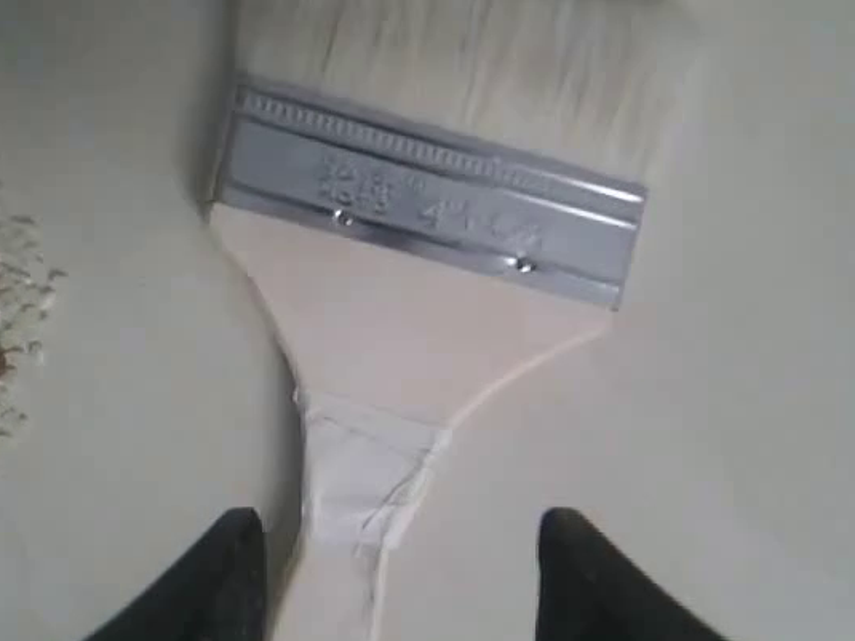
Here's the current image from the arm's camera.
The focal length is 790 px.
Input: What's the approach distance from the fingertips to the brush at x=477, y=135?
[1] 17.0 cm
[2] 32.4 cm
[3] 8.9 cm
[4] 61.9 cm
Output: [3] 8.9 cm
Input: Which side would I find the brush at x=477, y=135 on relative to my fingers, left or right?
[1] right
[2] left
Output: [1] right
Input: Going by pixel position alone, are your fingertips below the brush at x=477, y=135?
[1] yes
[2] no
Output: [1] yes
